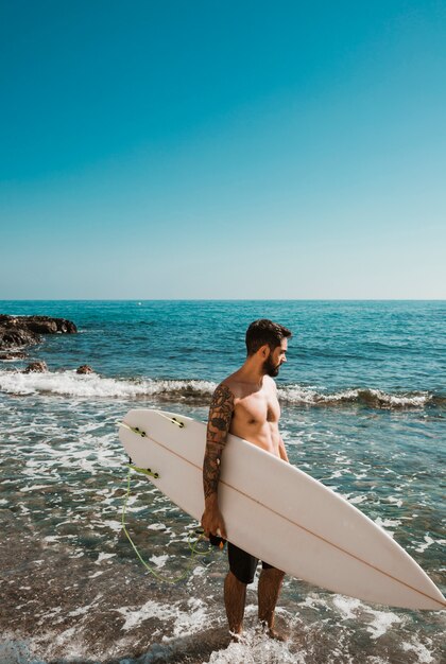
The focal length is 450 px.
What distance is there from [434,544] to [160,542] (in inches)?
124

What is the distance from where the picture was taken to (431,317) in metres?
64.0

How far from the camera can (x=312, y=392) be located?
1409 cm

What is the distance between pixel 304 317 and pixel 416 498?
59.3 meters

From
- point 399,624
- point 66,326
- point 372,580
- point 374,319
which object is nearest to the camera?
point 372,580

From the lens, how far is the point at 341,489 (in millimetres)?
6754

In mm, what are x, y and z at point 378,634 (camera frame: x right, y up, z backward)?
(1301, -2535, -3746)

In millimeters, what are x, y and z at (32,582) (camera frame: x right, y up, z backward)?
(-1783, -2350, -4191)

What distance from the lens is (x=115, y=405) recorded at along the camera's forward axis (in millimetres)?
11984

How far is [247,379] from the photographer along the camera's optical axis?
317 centimetres

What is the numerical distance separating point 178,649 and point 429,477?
17.0 feet

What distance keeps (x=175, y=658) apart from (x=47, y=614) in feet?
3.93

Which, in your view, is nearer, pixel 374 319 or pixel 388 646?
pixel 388 646

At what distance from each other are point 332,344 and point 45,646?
27473mm

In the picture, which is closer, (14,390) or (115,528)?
(115,528)

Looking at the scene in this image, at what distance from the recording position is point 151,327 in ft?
143

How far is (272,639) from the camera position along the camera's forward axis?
355 centimetres

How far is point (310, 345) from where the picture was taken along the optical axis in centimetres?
2877

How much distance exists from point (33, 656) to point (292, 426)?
760cm

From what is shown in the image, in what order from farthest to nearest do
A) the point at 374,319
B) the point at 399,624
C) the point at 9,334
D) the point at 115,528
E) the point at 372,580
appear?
the point at 374,319 > the point at 9,334 > the point at 115,528 > the point at 399,624 > the point at 372,580

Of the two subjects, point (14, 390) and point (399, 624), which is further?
point (14, 390)

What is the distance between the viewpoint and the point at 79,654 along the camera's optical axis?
3375 millimetres

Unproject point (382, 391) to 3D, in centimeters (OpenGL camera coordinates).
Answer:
(506, -190, -1417)
